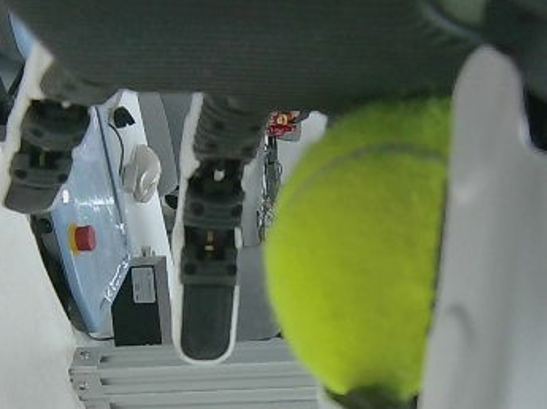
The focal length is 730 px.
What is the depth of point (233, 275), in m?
0.211
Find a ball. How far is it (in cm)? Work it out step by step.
Location: (371, 256)
Edge pixels: (336, 393), (367, 106)
Span in pixels = sqrt((367 - 336)**2 + (393 - 106)**2) = 289 px
Actual span ~ 4.5 cm
Depth = focal length * actual span / span in pixels = 730 * 4.5 / 289 = 11.4 cm
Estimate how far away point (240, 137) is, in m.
0.184
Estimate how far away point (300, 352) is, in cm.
12.3
